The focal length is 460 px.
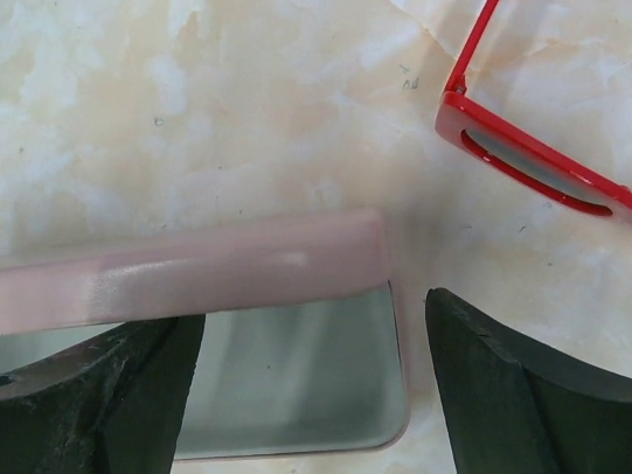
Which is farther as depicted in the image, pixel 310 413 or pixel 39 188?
pixel 39 188

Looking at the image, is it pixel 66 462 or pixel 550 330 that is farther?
pixel 550 330

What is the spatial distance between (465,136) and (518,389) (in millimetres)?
94

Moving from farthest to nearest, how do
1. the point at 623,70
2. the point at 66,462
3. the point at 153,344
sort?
the point at 623,70 > the point at 153,344 > the point at 66,462

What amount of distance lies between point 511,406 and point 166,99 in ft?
0.541

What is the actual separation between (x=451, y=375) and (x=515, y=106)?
100mm

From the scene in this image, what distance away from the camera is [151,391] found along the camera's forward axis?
10.5cm

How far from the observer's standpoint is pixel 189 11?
0.184 m

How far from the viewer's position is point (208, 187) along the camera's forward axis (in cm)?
18.1

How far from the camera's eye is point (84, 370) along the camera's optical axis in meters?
0.081

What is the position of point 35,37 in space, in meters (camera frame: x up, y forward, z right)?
(0.085, 0.196, -0.120)

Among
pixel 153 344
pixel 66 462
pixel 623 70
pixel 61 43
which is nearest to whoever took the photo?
pixel 66 462

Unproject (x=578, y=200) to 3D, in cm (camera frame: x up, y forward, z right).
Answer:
(1.2, 15.2, 8.9)

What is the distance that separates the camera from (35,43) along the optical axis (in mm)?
196

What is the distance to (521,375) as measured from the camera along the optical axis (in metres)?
0.080

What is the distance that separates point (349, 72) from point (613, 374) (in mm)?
133

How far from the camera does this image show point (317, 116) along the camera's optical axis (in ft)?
0.573

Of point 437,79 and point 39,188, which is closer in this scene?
point 437,79

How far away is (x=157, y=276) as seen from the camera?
95 mm

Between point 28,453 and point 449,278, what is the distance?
0.445 feet

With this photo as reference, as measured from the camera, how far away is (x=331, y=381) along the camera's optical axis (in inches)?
6.74

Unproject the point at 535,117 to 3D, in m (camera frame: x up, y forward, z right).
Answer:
(0.043, 0.161, 0.079)

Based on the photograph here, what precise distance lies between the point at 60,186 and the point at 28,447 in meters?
0.155
